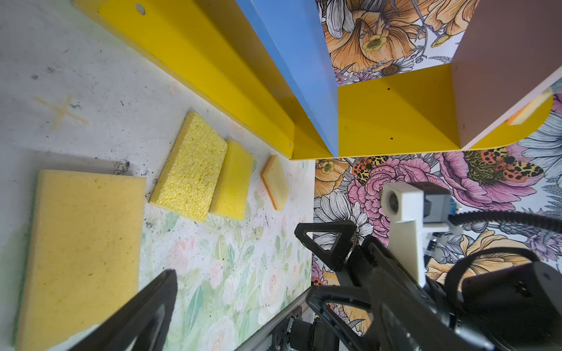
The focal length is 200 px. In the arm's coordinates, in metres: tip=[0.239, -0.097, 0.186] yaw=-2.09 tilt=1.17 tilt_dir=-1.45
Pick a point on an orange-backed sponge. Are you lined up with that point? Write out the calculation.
Orange-backed sponge: at (275, 182)
Where the gripper would land if lowered vertically: (103, 245)
Error right in the image ≈ 0.331 m
Error up in the image ≈ 0.065 m
Image right, in the arm's axes = (cos(yaw), sin(yaw)) = (cos(-2.09), sin(-2.09)) = (-0.496, -0.868)
Image up, in the arm's axes = (-sin(yaw), cos(yaw)) = (0.868, -0.496)
Move = error right * image right + error up * image up = 0.331 * (-0.496, -0.868) + 0.065 * (0.868, -0.496) = (-0.108, -0.320) m
Goal = tip + move = (0.239, -0.097) + (-0.108, -0.320) = (0.131, -0.417) m
Length of the move = sqrt((-0.108)^2 + (-0.320)^2) = 0.338 m
Lined up (within 0.02 m)? 0.338 >= 0.02, so no
